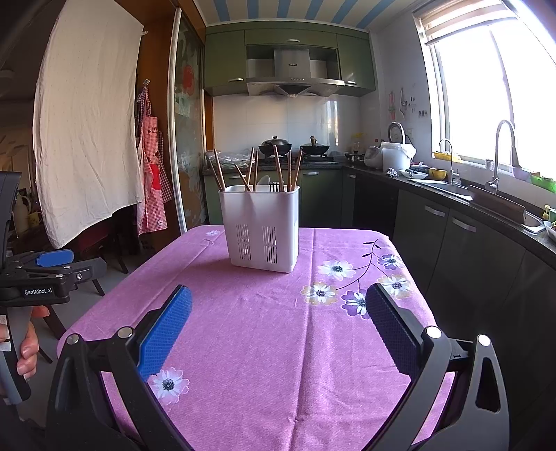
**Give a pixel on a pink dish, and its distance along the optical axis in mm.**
No pink dish in view

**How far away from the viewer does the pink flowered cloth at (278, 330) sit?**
270 mm

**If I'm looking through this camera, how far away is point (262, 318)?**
292 mm

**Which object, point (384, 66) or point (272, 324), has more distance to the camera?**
Point (384, 66)

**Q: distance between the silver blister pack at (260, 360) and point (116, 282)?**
Silver blister pack not visible

